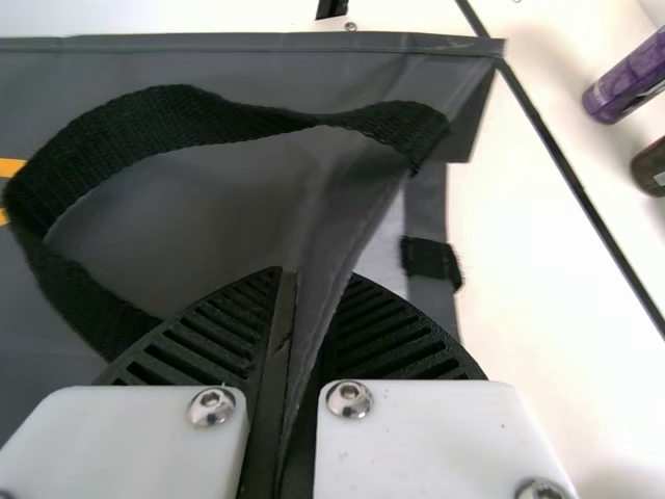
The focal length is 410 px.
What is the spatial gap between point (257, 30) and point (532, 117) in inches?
13.29

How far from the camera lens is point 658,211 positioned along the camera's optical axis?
1.596 ft

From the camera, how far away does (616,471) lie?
0.373 meters

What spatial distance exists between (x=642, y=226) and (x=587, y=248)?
0.093m

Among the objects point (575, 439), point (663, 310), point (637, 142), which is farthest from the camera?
point (637, 142)

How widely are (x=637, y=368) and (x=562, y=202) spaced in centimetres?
18.8

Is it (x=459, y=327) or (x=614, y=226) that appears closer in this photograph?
(x=459, y=327)

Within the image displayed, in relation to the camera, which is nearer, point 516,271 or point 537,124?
point 516,271

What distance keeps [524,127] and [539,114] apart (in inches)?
1.36

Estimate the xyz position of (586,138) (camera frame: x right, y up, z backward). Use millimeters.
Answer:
(315, 129, -498)

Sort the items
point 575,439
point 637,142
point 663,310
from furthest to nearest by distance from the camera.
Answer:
point 637,142 > point 663,310 > point 575,439

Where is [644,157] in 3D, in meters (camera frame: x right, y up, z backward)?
(0.379, 0.104, -0.487)

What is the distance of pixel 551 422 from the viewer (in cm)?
37.4

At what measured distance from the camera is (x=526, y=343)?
39.2cm

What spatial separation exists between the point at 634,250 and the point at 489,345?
0.751 feet

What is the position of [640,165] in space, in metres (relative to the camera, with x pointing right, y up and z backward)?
(0.377, 0.095, -0.491)

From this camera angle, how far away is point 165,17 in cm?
40.4

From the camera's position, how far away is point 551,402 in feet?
1.246

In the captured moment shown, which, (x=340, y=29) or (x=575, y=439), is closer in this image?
(x=575, y=439)

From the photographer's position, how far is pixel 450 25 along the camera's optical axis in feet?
1.660

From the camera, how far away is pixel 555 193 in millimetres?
459

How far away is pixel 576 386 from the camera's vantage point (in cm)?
39.0

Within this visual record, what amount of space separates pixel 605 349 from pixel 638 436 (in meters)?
0.082
